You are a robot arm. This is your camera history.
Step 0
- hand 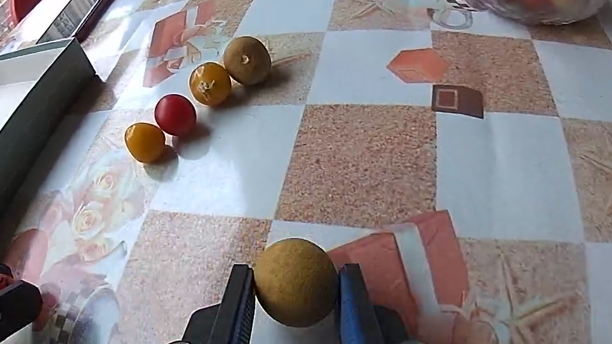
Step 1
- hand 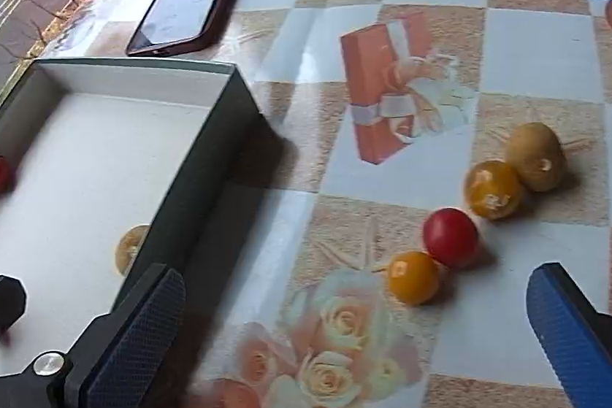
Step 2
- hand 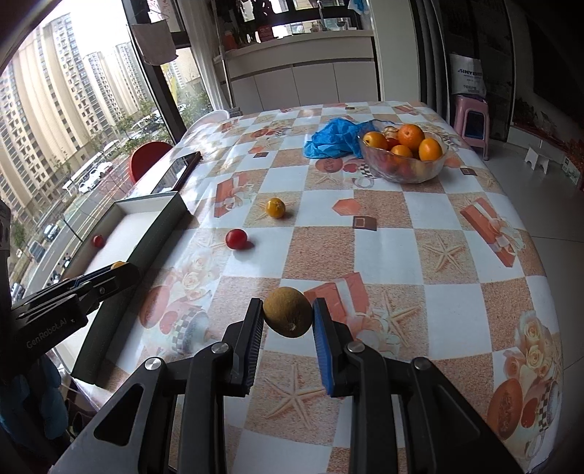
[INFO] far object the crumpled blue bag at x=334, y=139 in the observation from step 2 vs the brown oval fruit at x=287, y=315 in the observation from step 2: the crumpled blue bag
